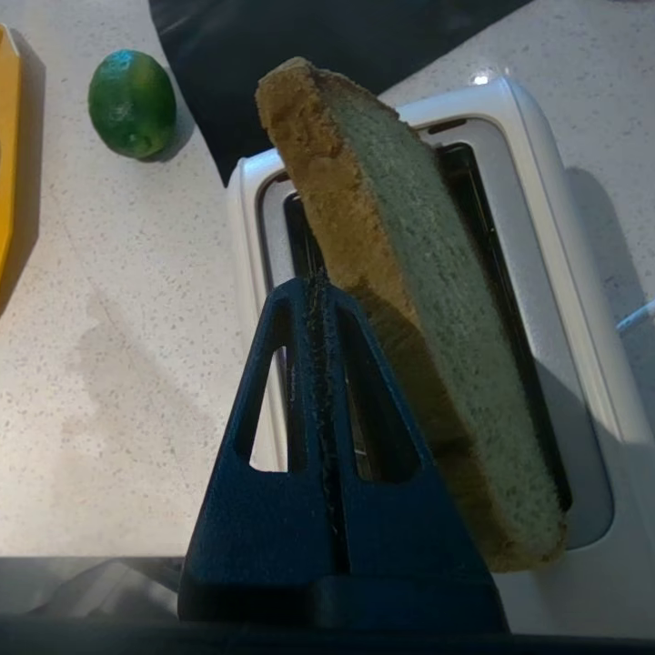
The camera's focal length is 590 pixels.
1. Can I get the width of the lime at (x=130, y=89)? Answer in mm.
The real width of the lime at (x=130, y=89) is roughly 63 millimeters.
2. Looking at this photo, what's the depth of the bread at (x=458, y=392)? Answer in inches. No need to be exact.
From where the picture was taken, the bread at (x=458, y=392) is about 5 inches away.
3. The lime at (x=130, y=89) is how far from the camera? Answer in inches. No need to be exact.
From the lens, the lime at (x=130, y=89) is about 17 inches away.
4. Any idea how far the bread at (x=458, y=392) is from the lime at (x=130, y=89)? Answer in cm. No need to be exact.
The Euclidean distance from the bread at (x=458, y=392) to the lime at (x=130, y=89) measures 37 centimeters.
